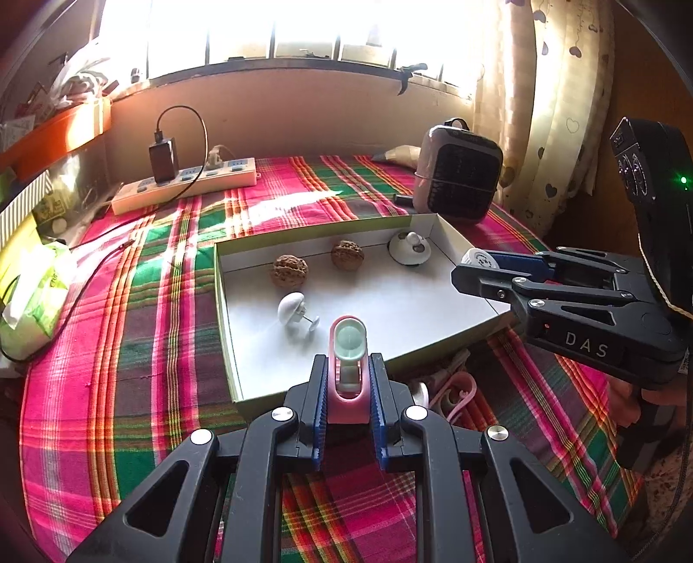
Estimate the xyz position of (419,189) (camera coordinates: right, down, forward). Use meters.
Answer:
(0.095, -0.137, 0.322)

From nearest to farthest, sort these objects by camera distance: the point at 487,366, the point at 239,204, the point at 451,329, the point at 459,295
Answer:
the point at 487,366 → the point at 451,329 → the point at 459,295 → the point at 239,204

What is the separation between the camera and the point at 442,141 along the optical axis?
0.884ft

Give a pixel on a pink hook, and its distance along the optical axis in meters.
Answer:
[459, 390], 0.163 meters

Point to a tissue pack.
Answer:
[35, 295]

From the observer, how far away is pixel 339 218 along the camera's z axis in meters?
0.32

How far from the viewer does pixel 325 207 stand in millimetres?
337

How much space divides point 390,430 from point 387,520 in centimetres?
9.8

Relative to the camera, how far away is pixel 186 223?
285 mm

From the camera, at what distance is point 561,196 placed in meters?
0.67

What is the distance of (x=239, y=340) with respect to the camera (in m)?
0.18

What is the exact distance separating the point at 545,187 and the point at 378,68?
67.0 centimetres

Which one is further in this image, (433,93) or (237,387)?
(433,93)

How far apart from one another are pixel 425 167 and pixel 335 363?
28.6 centimetres

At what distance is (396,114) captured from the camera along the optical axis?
52.8cm

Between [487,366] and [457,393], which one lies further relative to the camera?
[487,366]

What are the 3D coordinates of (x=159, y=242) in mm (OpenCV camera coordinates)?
(-222, -62, 256)

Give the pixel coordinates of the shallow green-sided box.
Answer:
[225,312]

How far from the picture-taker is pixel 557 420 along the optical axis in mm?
156

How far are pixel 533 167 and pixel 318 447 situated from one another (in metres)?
0.97
